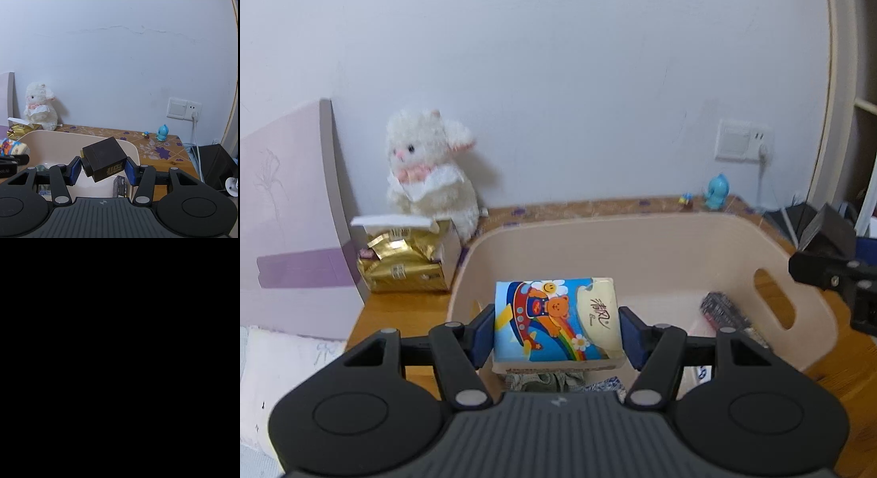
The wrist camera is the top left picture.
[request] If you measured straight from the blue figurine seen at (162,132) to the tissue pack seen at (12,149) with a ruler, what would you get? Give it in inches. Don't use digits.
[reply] Twenty inches
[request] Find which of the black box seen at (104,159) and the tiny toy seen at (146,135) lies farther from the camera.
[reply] The tiny toy
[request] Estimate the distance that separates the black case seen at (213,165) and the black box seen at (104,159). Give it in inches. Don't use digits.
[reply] Twenty-three inches
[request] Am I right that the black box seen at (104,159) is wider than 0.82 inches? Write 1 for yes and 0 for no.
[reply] 1
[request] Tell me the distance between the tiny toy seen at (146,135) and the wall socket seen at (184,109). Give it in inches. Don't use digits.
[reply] Nine inches
